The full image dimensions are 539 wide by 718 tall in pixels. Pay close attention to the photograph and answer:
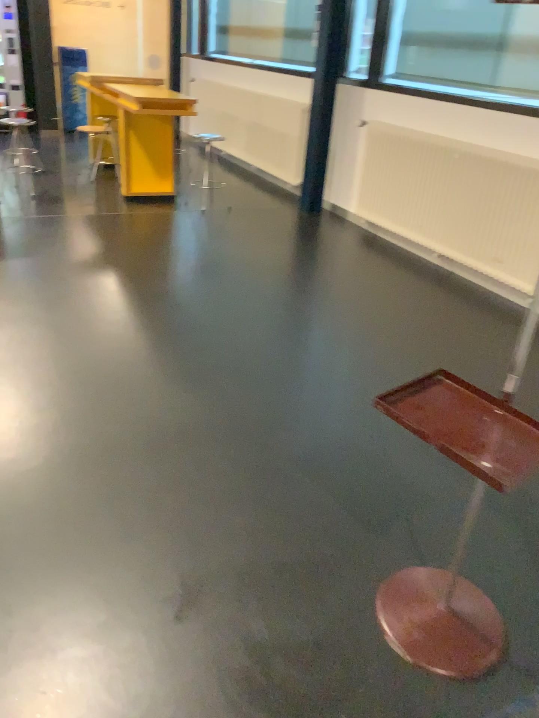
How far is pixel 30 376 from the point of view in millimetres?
2557

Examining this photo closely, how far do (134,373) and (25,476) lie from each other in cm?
77

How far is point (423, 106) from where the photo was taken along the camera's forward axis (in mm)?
4277

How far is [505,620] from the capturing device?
163 cm

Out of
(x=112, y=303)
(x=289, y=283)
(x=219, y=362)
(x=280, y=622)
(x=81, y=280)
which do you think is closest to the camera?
(x=280, y=622)

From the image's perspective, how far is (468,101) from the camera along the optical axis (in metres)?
3.97

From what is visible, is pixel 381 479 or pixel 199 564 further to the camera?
pixel 381 479

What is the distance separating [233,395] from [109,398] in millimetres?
511

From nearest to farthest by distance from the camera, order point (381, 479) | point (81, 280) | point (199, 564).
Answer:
point (199, 564)
point (381, 479)
point (81, 280)

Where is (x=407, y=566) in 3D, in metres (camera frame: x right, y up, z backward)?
(0.41, -0.64, -1.76)

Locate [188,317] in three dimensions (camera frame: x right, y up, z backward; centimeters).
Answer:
(-43, 19, -322)

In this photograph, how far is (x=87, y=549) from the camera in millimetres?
1726

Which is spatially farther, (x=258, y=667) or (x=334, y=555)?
(x=334, y=555)

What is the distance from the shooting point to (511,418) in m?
1.26

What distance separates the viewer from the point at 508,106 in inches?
146

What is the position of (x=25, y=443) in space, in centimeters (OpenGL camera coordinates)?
(-87, -33, -215)

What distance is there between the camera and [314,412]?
247 cm

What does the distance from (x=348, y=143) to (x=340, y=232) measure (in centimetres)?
78

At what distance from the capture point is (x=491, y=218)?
3.77 meters

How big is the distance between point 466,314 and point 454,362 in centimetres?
71

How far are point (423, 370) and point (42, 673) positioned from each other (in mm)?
2067

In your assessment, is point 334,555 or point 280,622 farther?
point 334,555

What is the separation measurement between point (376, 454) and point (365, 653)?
2.80 feet
